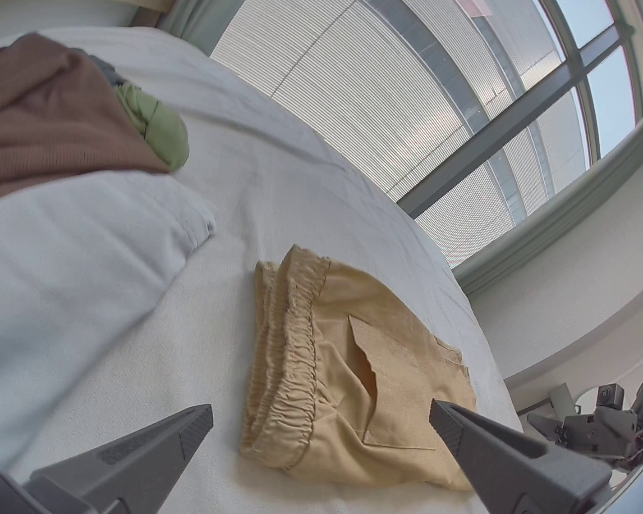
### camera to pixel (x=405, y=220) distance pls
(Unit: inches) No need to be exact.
Roughly 43 inches.

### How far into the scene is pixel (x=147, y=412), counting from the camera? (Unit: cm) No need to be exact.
The camera is 9 centimetres from pixel (x=147, y=412).

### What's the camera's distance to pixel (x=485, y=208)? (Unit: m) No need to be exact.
The depth is 1.43 metres.

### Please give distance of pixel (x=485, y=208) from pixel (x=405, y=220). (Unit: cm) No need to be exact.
Just about 82 centimetres.

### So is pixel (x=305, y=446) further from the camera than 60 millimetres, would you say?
Yep.

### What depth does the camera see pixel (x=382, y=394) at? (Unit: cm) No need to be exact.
Roughly 16 centimetres.

